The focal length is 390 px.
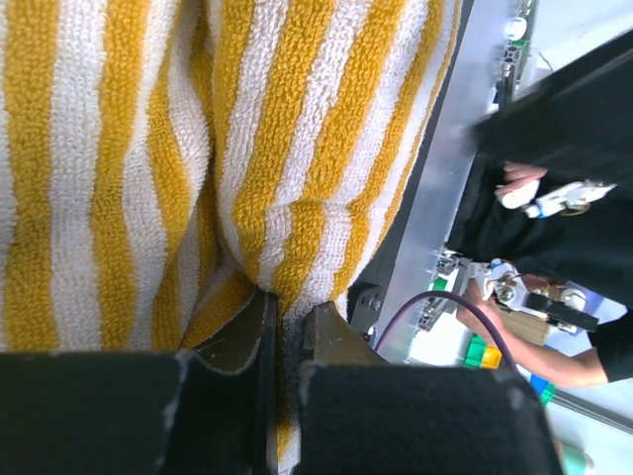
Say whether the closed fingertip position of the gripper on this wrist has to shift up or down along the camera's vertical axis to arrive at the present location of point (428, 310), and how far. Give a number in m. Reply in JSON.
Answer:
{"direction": "down", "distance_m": 0.127}

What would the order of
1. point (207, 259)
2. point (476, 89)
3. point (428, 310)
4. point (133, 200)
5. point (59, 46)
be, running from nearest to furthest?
point (59, 46)
point (133, 200)
point (207, 259)
point (476, 89)
point (428, 310)

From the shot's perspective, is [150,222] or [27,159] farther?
[150,222]

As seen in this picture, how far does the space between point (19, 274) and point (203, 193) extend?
0.057 metres

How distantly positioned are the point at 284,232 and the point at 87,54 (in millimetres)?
66

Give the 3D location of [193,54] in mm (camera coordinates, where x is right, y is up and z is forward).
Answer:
(-37, 56, 115)

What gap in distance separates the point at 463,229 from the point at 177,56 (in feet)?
3.573

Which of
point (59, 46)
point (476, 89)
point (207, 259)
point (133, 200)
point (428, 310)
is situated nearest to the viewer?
point (59, 46)

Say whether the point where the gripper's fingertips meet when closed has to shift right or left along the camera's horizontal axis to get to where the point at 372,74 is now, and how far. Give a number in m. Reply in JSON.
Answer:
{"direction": "right", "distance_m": 0.022}

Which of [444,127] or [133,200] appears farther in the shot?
[444,127]

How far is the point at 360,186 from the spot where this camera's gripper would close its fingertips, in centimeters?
4.7

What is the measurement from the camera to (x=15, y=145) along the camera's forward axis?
0.085 meters

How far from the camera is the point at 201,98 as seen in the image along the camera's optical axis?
0.392 ft

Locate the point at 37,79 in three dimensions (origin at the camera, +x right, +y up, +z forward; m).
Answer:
(-0.061, 0.035, 0.084)

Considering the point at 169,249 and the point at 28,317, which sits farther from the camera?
the point at 169,249

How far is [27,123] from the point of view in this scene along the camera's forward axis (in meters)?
0.085

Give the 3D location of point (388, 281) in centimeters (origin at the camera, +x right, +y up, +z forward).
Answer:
(7.9, -4.5, 41.7)

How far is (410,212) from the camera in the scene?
16.27 inches

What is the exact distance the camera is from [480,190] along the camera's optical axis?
1056 mm

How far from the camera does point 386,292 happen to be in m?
0.426

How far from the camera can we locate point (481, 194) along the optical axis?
3.495 ft

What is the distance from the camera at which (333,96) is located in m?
0.110

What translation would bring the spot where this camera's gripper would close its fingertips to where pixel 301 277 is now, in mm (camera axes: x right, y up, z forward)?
(2, 6, -31)

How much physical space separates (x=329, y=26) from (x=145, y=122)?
57 millimetres

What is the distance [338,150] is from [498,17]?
588 mm

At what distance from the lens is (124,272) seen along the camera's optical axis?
0.370 feet

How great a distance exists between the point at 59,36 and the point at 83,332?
76 millimetres
